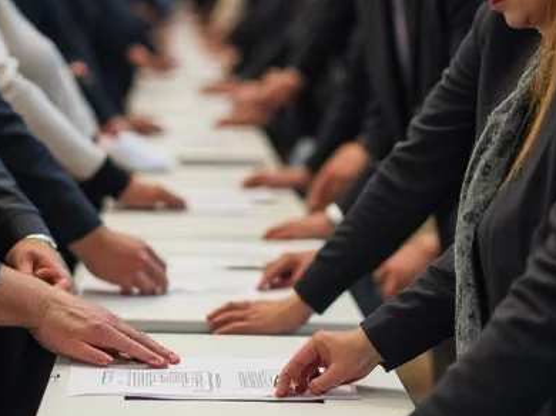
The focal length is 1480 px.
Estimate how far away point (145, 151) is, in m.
4.65
